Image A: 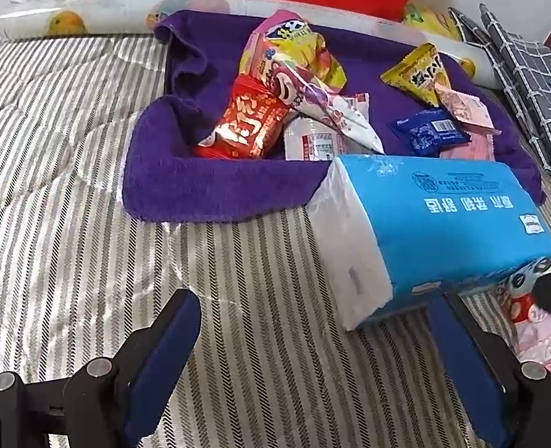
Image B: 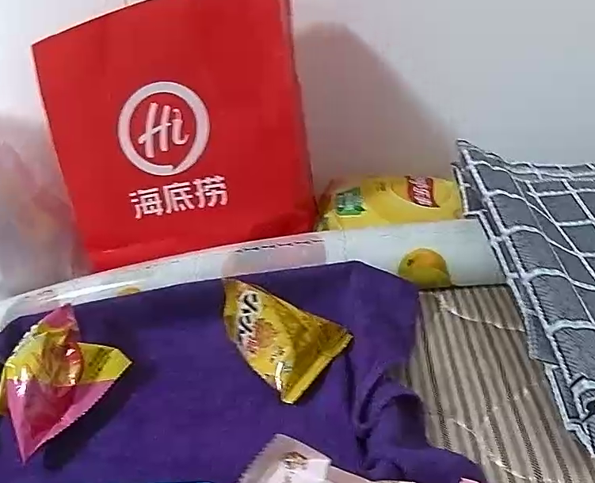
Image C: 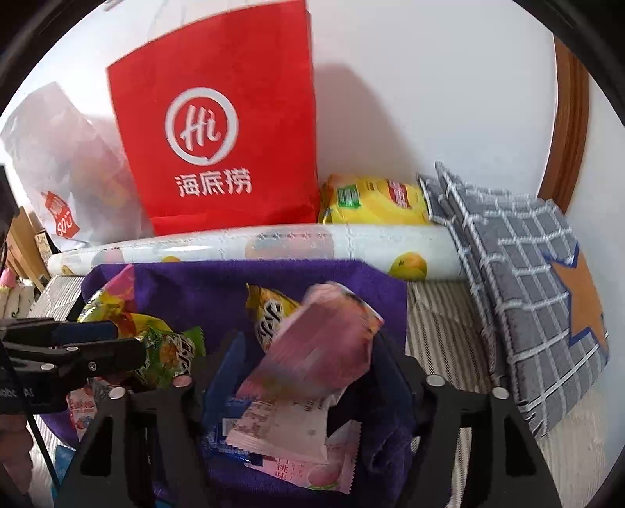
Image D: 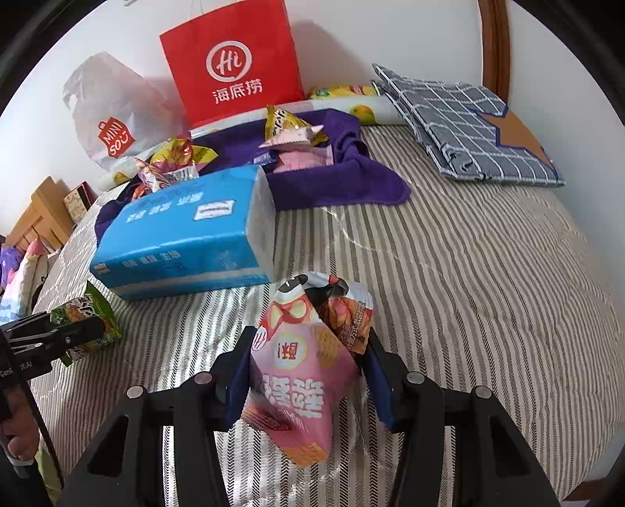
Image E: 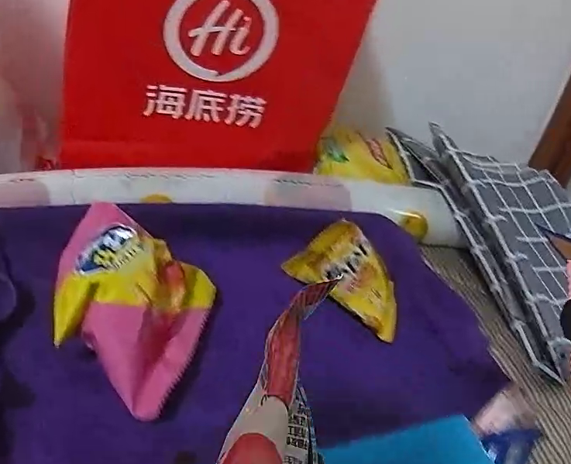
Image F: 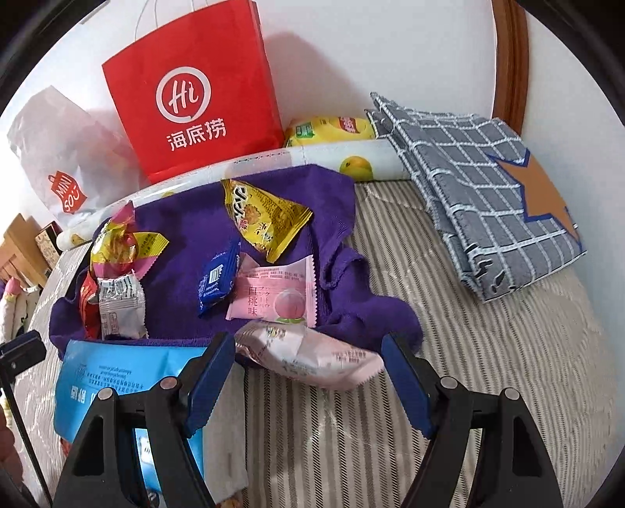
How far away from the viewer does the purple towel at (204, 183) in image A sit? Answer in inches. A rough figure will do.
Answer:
Roughly 8 inches
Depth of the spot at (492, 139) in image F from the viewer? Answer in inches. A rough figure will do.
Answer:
Roughly 10 inches
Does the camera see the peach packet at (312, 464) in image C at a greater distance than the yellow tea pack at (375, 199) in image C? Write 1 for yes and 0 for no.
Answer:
0
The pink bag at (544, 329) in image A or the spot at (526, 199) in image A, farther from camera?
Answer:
The spot at (526, 199) in image A
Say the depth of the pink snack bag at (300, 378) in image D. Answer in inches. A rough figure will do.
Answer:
Roughly 3 inches
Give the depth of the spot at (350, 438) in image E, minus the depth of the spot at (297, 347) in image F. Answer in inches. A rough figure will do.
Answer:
6 inches
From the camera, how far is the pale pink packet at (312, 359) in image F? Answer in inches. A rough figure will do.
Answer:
Roughly 4 inches
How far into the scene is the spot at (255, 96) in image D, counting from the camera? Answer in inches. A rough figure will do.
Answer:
Roughly 13 inches
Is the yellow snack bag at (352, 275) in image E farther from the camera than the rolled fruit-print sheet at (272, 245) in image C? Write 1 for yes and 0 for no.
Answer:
1
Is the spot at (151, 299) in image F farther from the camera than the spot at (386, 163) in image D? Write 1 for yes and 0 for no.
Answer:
0
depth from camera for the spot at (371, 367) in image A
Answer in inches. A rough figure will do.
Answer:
Roughly 7 inches
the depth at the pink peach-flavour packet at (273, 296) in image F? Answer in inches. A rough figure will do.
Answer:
Roughly 7 inches
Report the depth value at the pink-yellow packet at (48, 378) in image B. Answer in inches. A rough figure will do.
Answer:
Roughly 12 inches
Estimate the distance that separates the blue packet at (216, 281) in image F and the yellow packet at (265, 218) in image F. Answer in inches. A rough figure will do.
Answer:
Roughly 3 inches
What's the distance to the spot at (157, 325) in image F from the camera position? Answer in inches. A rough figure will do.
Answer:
Roughly 7 inches
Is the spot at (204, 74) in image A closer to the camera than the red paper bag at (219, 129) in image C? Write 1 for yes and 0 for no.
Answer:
0
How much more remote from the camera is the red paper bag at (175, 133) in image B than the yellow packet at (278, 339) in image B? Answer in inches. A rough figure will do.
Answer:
Roughly 4 inches
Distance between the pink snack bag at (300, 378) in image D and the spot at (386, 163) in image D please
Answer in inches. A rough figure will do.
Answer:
Roughly 11 inches
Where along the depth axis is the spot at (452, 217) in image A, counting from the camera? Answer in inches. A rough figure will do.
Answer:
Roughly 7 inches
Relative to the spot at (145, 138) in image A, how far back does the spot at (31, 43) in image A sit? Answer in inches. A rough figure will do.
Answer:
Roughly 3 inches
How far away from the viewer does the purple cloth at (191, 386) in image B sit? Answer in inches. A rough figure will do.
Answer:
Roughly 13 inches
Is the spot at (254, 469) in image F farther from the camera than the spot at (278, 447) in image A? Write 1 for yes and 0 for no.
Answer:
0
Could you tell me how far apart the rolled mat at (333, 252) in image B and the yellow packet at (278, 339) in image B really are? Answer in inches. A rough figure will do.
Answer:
Roughly 4 inches
